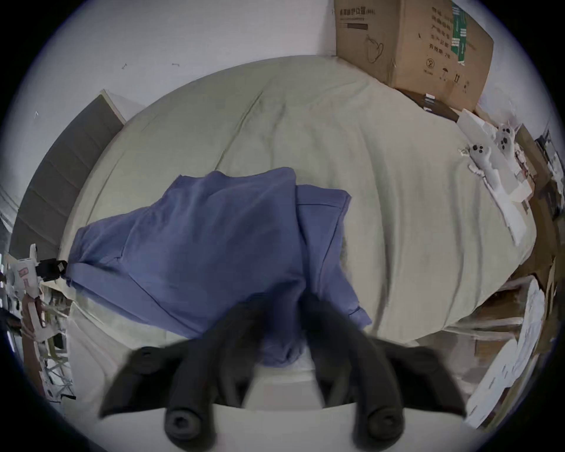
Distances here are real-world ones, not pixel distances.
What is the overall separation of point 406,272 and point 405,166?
0.15 m

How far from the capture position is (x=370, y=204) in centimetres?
17.1

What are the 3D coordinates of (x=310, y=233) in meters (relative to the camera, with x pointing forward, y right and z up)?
(0.192, 0.033, -0.008)

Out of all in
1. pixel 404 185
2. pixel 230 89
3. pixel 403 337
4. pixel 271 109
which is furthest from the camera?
pixel 230 89

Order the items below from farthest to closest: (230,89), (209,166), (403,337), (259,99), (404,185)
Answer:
(230,89) > (259,99) > (209,166) > (404,185) > (403,337)

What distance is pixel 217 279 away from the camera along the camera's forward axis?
0.602ft

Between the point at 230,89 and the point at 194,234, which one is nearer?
the point at 194,234

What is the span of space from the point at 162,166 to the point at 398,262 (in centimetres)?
40.3

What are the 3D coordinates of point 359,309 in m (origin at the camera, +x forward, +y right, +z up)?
(0.131, 0.070, -0.076)

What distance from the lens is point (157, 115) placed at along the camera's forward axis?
451 millimetres

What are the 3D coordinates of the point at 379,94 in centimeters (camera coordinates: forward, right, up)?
(29.5, 25.1, 34.2)

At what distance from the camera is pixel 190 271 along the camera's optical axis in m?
0.19

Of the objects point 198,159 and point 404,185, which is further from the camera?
point 198,159

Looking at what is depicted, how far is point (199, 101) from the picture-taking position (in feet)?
1.29

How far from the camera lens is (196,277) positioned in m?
0.19

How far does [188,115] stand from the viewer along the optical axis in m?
0.35

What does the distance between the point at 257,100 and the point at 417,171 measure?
35.5 cm

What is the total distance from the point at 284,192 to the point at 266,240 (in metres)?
0.07

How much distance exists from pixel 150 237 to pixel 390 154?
0.40 m

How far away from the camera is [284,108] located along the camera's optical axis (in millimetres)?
278

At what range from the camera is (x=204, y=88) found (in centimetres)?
47.0

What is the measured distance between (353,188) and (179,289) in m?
0.25

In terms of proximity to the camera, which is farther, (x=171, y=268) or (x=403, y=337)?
(x=171, y=268)
